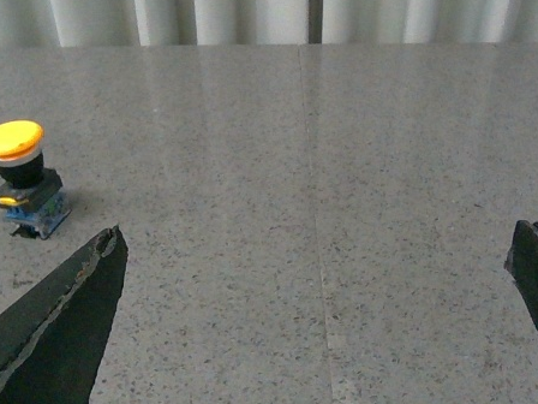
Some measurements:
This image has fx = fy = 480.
**Question:** Report fingertip-to-yellow cap at [7, 141] range. I need it in centimeters.
**Answer:** 26.3

